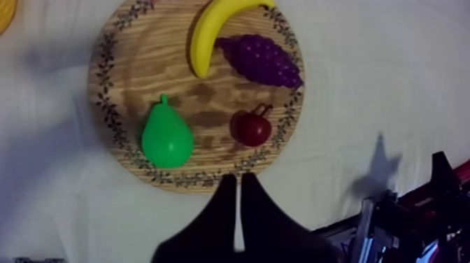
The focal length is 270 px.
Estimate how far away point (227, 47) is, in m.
0.39
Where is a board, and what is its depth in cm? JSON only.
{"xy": [153, 62], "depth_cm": 36.6}
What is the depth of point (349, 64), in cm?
48.9
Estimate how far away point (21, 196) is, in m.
0.32
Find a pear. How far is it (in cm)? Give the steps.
Pixel: (166, 136)
Endpoints: (149, 116), (183, 164)
Apparent size = √((183 − 149)² + (164 − 116)²) = 59 px
Actual size ≈ 7.9 cm
Depth = focal length × actual size ÷ apparent size = 270 × 7.9 ÷ 59 = 36.2 cm
